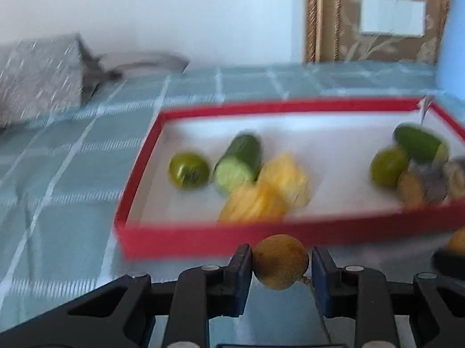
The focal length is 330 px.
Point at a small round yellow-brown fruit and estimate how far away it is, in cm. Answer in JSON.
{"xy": [280, 261], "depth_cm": 13.8}
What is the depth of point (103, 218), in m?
0.24
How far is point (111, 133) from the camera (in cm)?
37.1
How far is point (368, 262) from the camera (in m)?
0.21
